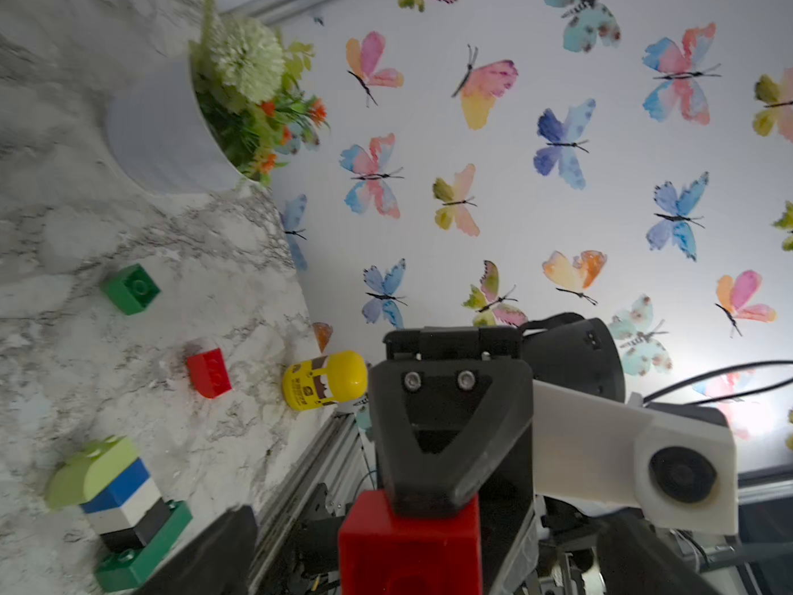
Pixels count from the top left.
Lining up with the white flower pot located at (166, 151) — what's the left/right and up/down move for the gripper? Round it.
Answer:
Left: 25 centimetres, up: 5 centimetres.
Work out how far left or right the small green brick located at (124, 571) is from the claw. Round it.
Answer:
Left: 22 centimetres.
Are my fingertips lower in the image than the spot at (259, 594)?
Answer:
No.
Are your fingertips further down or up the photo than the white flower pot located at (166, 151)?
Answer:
Down.
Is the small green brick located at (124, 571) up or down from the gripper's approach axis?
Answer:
Down.
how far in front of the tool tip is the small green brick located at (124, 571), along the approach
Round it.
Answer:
11 centimetres.
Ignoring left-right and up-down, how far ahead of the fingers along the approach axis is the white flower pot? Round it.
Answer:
34 centimetres.
